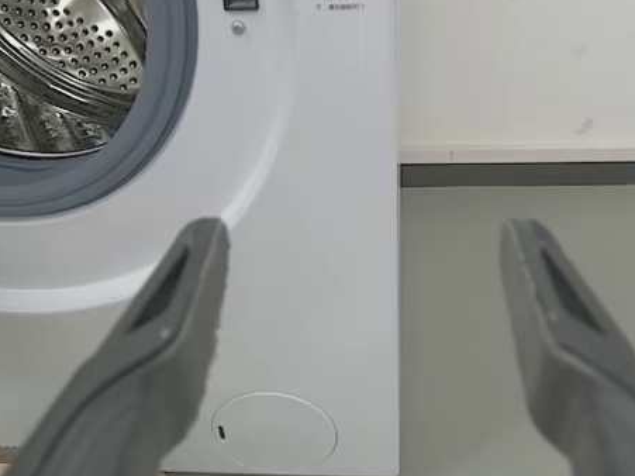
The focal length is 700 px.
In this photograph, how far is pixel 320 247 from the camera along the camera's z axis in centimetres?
52.1

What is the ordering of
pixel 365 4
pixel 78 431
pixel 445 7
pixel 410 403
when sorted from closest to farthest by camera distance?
1. pixel 78 431
2. pixel 365 4
3. pixel 410 403
4. pixel 445 7

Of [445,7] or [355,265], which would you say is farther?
[445,7]

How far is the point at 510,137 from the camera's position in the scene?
43.21 inches

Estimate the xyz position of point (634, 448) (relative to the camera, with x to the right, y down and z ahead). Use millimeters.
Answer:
(34, 23, 74)

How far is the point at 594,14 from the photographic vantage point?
0.981m

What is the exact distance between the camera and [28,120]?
81.1 cm

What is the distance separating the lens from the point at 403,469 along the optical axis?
715 mm

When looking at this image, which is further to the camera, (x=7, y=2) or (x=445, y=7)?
(x=445, y=7)

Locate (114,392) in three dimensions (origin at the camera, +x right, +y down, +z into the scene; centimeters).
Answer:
(-2.4, 1.8, 8.3)

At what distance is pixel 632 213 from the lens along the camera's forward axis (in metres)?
1.055

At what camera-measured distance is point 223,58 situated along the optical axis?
466 mm

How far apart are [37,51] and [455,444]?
68.4cm

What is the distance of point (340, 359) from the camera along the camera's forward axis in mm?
586

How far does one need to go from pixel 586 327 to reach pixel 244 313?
0.489 meters

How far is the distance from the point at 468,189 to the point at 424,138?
4.52 inches

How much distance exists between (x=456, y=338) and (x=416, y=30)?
0.462m

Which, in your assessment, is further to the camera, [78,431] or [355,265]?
[355,265]

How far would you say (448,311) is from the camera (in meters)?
0.907

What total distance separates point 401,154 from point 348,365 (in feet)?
1.966

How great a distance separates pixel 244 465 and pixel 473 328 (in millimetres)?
346

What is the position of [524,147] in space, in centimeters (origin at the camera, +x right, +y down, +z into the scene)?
(33.0, -14.6, 110.1)

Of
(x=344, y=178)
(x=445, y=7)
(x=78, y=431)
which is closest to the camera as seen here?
(x=78, y=431)
